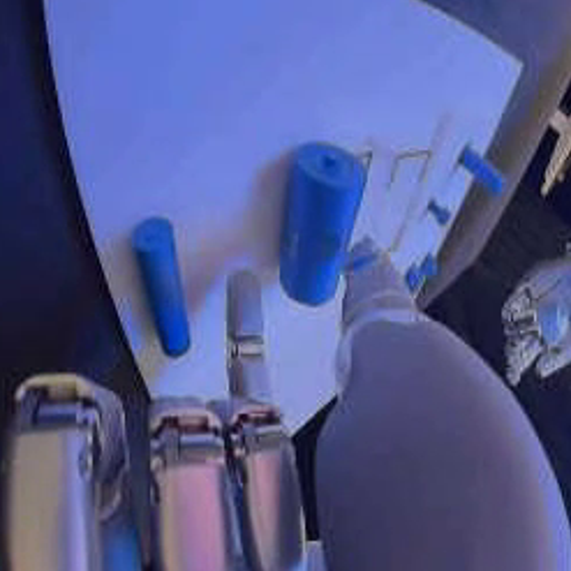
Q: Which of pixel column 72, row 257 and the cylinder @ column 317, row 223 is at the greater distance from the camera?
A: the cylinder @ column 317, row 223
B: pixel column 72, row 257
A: A: the cylinder @ column 317, row 223
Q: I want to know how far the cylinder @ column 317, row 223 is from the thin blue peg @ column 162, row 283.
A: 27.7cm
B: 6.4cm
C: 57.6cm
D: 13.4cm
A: B: 6.4cm
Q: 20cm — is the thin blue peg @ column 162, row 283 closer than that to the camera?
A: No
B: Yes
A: B: Yes
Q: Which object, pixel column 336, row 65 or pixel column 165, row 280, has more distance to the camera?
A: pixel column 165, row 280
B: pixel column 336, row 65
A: B: pixel column 336, row 65
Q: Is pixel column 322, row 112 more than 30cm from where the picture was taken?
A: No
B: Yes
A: A: No
